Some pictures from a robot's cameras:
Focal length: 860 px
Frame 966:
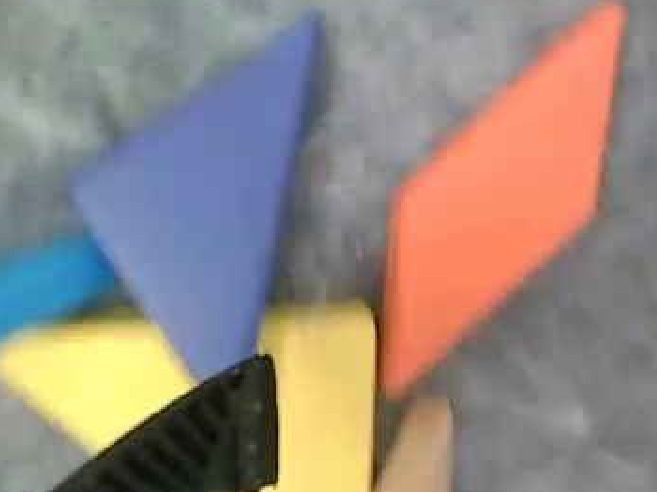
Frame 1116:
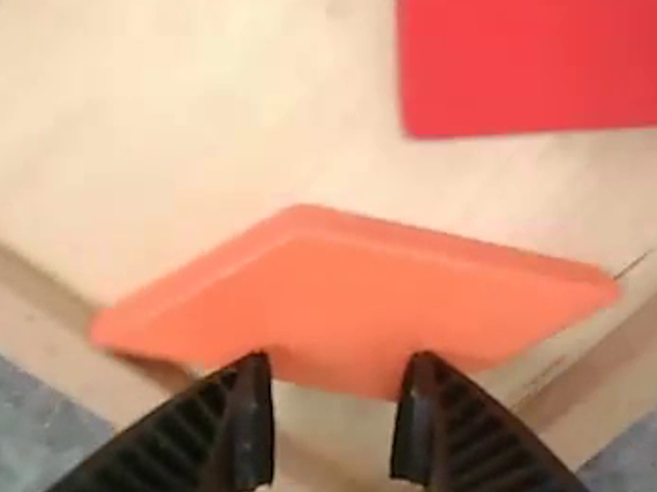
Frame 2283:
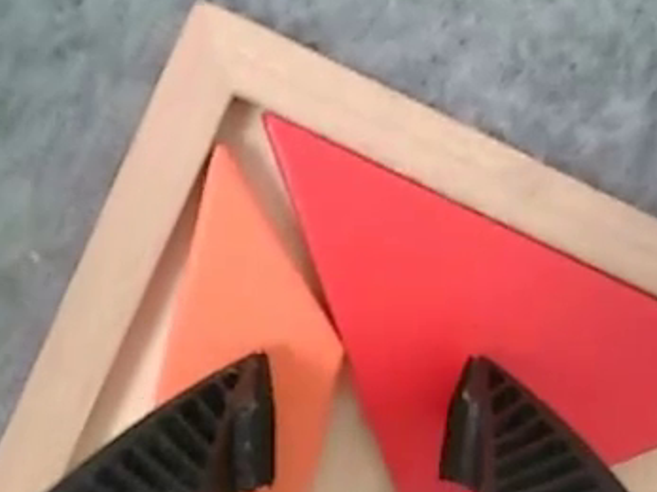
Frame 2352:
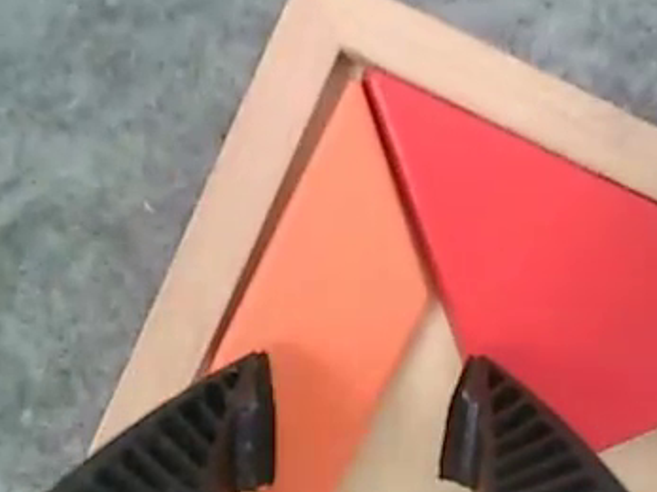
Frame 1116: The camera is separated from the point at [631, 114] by 11.6 centimetres.
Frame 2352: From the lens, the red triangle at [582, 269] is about 13.6 centimetres away.
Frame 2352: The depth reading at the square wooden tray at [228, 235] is 13.0 centimetres.
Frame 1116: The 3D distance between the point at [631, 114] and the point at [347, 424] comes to 6.7 centimetres.
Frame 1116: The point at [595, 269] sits 13.2 centimetres from the camera.
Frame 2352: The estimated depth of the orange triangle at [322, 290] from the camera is 13.4 centimetres.
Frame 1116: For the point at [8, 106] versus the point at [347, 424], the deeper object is the point at [347, 424].
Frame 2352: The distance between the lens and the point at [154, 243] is 14.0 centimetres.
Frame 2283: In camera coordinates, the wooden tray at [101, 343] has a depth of 12.4 centimetres.
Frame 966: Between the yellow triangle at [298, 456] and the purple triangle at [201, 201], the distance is 5.2 centimetres.
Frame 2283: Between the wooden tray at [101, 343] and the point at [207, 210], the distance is 2.5 centimetres.
